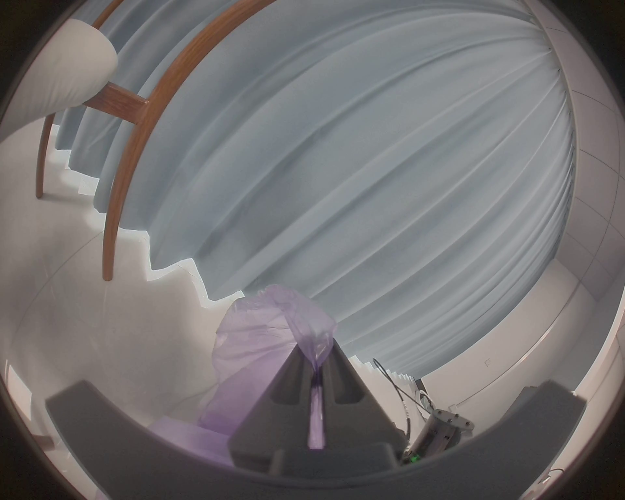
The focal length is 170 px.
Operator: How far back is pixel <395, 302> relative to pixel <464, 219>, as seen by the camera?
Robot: 7.6 in.
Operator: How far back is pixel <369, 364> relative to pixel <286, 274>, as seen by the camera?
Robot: 20.8 in.
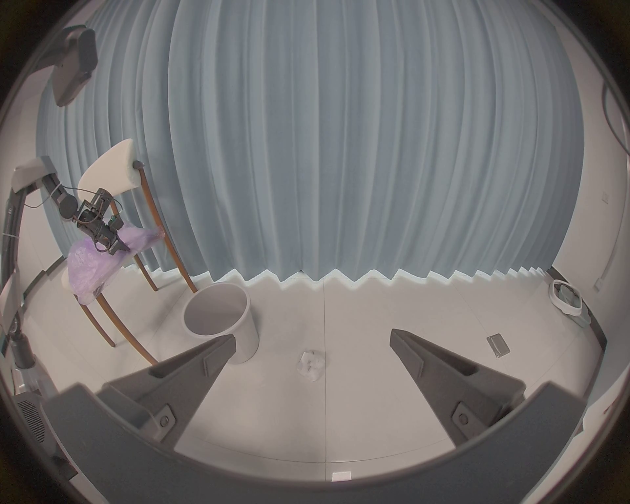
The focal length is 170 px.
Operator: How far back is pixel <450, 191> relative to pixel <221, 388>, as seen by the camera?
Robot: 5.4 in.
